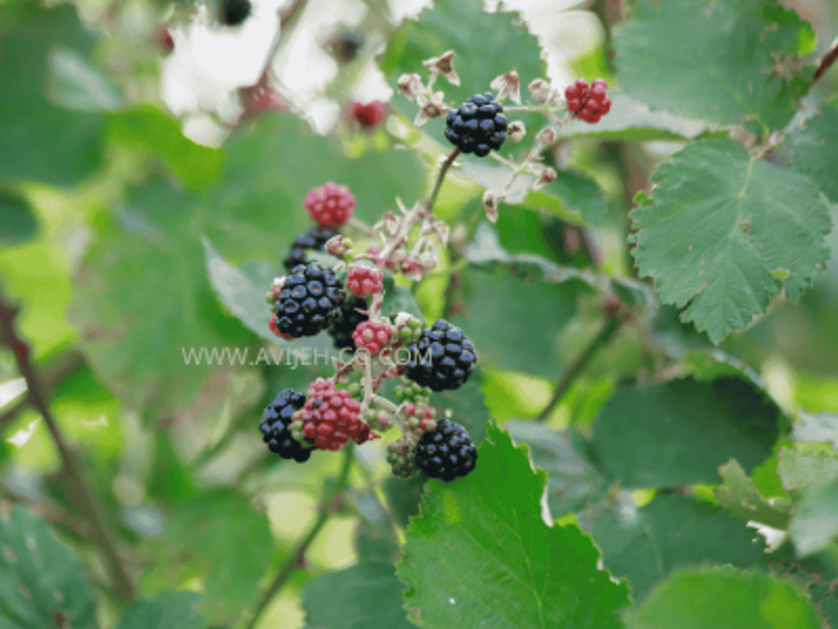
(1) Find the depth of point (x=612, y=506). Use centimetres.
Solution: 31.0 cm
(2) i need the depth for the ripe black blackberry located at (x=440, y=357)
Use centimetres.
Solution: 22.9 cm
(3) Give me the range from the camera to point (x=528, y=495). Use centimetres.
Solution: 22.5 cm
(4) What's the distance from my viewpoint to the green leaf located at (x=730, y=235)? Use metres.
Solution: 0.252 m
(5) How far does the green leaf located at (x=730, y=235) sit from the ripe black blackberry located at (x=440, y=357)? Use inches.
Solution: 3.6 in
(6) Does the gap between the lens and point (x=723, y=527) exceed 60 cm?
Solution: no
